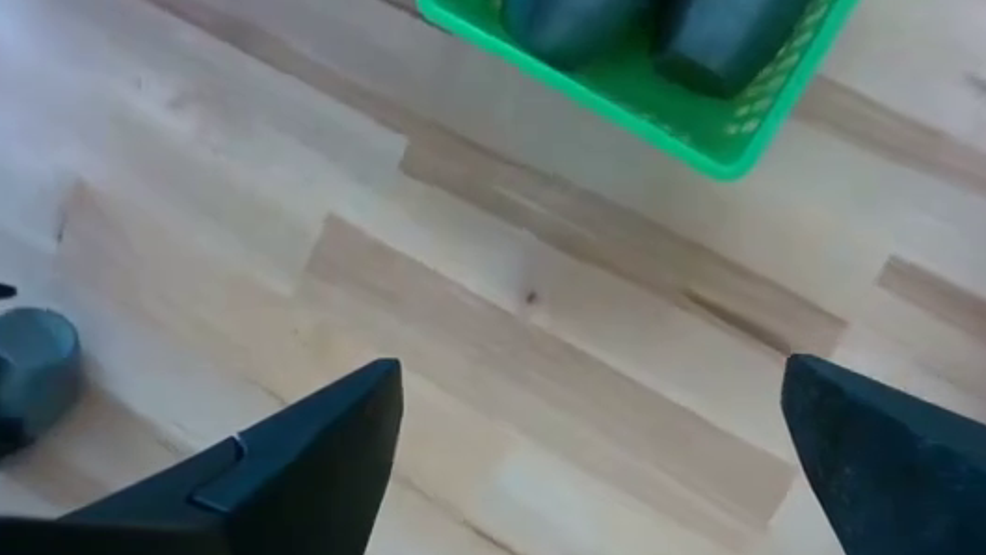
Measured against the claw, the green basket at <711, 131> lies right.
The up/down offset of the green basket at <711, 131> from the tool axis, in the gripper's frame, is 34mm up.
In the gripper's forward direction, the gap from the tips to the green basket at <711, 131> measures 113mm.
